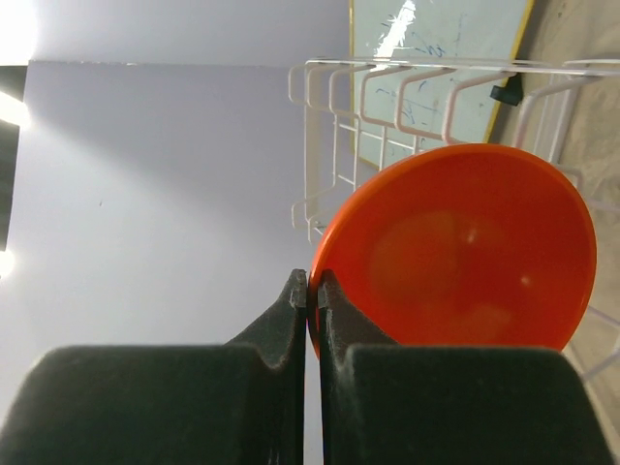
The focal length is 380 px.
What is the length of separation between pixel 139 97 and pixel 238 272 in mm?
409

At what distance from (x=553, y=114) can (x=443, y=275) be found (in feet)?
0.703

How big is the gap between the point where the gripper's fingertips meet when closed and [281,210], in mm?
530

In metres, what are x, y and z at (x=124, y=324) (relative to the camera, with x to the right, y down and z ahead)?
(-0.368, 0.165, 0.723)

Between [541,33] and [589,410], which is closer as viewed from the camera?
[589,410]

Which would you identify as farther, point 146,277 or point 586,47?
point 146,277

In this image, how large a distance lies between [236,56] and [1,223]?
1.908 m

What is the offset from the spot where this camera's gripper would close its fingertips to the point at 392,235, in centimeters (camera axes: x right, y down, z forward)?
(3.4, -1.7, 1.4)

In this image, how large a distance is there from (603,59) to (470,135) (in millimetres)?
251

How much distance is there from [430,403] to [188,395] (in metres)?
0.020

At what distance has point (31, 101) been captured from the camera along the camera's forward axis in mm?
812

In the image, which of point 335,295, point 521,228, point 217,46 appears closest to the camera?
point 335,295

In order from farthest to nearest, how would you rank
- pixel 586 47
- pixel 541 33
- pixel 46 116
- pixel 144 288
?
pixel 46 116 > pixel 144 288 > pixel 541 33 > pixel 586 47

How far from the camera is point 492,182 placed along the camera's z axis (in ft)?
0.474

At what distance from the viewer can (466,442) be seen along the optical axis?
0.098ft

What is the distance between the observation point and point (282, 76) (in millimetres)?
692

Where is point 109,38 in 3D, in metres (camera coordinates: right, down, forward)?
(-0.368, -0.355, 0.669)

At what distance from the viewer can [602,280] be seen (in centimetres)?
20.5

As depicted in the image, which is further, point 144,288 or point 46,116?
point 46,116

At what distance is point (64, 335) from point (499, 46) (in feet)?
2.869

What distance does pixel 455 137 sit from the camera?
0.490 m

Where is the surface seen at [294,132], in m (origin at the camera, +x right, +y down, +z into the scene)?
(-0.038, -0.188, 0.679)

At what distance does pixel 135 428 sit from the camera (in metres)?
0.030

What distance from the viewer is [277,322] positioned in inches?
3.64

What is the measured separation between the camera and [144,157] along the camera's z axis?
74.1 cm

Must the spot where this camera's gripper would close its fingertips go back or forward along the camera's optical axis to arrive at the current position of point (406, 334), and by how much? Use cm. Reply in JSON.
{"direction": "forward", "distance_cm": 2.9}

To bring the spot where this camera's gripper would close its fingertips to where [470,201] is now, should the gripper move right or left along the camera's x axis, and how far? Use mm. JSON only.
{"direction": "right", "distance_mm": 64}
